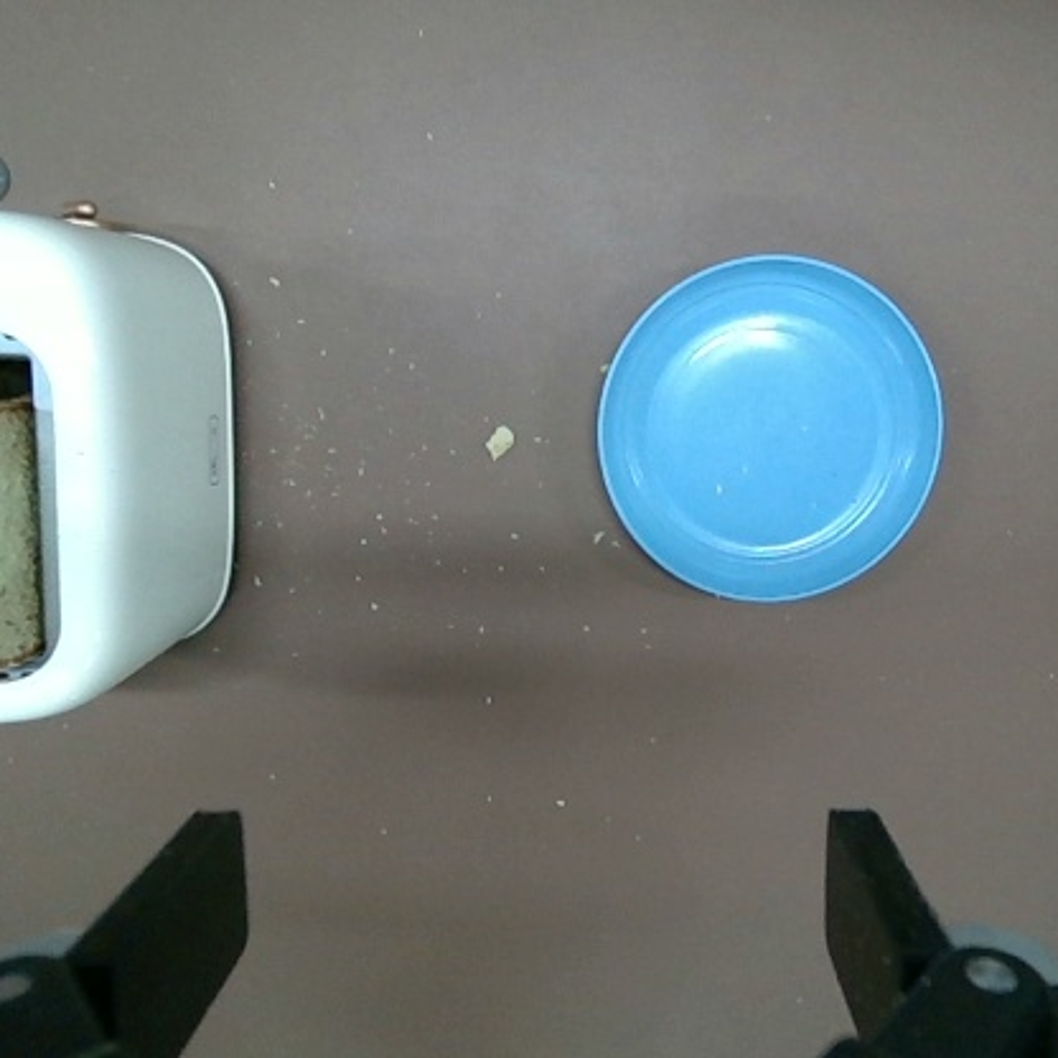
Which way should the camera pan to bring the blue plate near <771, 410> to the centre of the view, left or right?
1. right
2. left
1. right
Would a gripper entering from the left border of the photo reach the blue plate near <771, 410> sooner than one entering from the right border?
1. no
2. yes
1. no
